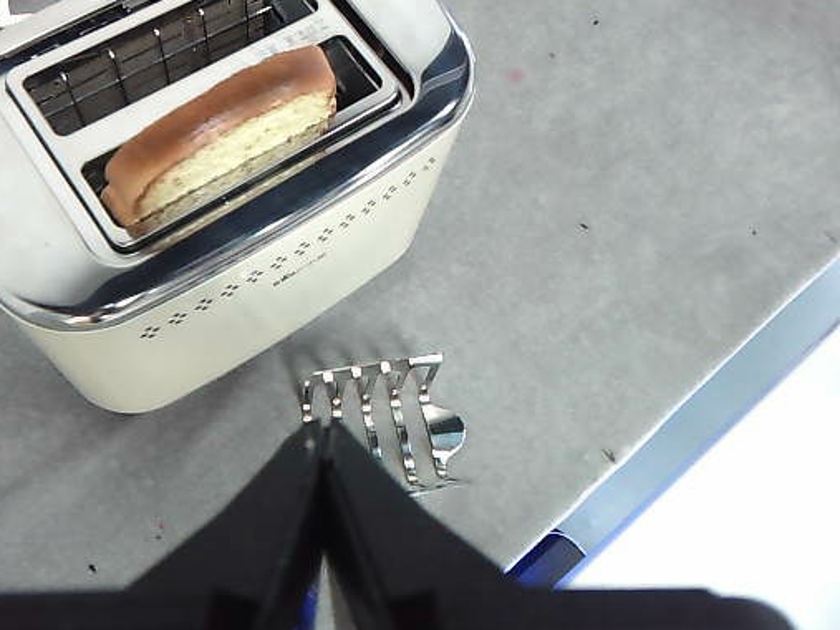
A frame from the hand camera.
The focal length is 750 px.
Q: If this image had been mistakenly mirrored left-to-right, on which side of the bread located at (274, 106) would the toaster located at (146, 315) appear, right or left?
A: right
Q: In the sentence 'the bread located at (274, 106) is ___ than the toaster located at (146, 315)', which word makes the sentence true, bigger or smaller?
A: smaller
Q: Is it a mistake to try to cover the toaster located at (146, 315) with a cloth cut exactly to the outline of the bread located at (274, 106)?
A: yes
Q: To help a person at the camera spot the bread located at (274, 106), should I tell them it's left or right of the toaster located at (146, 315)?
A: right
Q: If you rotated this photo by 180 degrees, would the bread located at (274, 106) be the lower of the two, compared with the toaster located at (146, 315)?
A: yes
